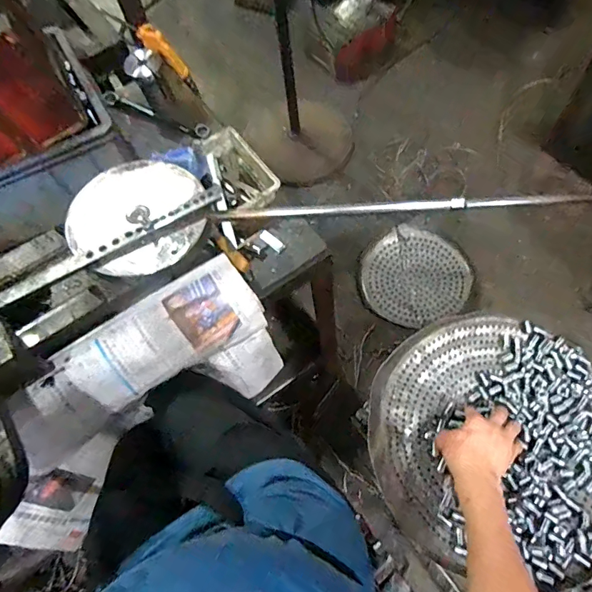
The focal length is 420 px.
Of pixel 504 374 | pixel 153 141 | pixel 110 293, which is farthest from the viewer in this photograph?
pixel 153 141

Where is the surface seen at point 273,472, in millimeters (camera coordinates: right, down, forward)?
(-27, 239, 570)

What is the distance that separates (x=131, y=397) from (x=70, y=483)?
0.241 m

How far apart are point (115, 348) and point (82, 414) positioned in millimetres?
108

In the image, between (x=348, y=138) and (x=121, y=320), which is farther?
(x=348, y=138)

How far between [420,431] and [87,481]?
1.945 feet

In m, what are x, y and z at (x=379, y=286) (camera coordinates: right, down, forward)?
(0.303, -0.033, 1.488)

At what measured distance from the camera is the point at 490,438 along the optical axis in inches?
20.42

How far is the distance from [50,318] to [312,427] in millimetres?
898

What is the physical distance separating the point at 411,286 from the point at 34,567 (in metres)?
1.312

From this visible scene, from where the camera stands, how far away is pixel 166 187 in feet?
2.078

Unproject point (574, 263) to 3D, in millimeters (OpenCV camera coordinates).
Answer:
(996, -114, 1435)

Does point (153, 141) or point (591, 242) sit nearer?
point (153, 141)

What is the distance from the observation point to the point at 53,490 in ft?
2.422

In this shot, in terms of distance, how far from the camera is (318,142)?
6.596 ft

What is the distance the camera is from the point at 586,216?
55.26 inches

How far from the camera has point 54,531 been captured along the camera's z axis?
76.7 centimetres

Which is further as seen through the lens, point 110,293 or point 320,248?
point 320,248

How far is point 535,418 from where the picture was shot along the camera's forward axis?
60.7 centimetres

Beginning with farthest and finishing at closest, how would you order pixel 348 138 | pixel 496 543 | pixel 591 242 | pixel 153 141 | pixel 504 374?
pixel 348 138
pixel 591 242
pixel 153 141
pixel 504 374
pixel 496 543

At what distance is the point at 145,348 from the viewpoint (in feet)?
2.125

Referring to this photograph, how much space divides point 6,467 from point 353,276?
1.206 metres

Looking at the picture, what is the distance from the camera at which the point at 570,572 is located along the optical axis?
50.5 cm
